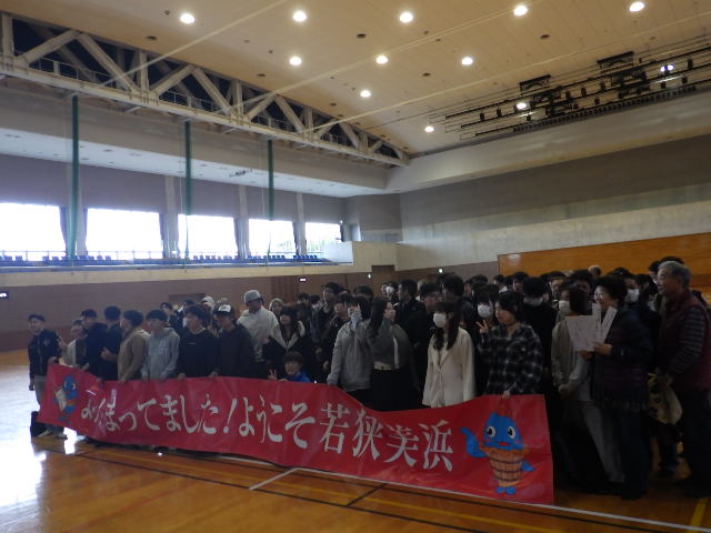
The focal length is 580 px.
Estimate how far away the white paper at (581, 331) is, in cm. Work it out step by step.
Edge pixels: (580, 315), (580, 351)
True span ≈ 25.9 cm
Apparent span = 351 − 315 = 36 px
Depth = focal length × true span / apparent span = 580 × 25.9 / 36 = 417.3 cm
